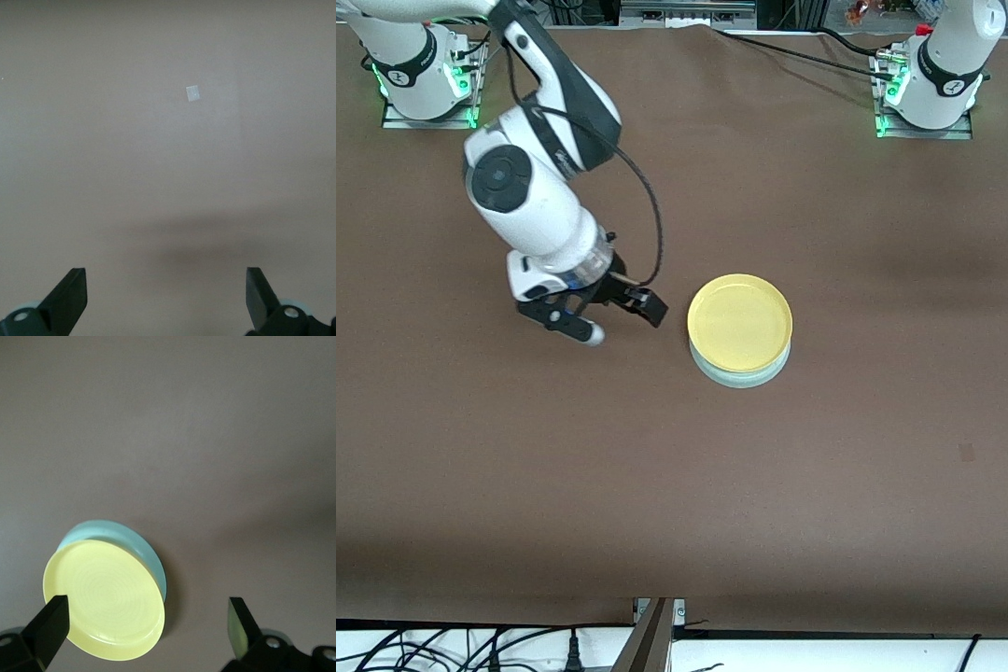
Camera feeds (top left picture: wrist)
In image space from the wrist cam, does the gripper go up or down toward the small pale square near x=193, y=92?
up
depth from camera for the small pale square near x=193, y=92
about 552 mm
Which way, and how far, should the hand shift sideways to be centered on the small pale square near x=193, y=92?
right 30 mm
